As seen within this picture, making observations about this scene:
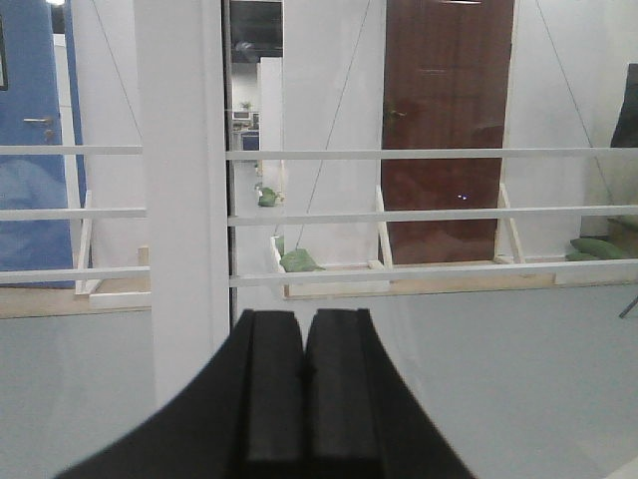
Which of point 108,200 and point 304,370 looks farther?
point 108,200

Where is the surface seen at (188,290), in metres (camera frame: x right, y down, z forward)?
(-0.120, 0.073, 0.505)

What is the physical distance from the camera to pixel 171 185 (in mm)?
484

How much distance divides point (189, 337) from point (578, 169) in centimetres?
48.0

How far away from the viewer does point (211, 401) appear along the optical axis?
3.23 inches

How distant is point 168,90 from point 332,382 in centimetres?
42.6

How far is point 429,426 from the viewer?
0.265 feet

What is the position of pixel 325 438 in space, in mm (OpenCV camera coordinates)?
(3, 34, 77)

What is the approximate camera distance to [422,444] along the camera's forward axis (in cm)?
7.5

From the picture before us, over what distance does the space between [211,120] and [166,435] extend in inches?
16.94

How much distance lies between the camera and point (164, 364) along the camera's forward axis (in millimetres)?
518

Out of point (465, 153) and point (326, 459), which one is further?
point (465, 153)

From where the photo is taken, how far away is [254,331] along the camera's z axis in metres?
0.11

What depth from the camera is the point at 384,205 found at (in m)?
0.55

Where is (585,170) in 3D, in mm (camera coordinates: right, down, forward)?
(329, -57, 587)

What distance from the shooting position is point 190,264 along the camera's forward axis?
0.50 meters

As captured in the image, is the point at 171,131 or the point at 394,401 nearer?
the point at 394,401

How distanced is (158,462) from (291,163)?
0.47m

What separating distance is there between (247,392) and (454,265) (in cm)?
52.8

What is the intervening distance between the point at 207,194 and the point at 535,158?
364 mm

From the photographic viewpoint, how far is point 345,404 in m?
0.08
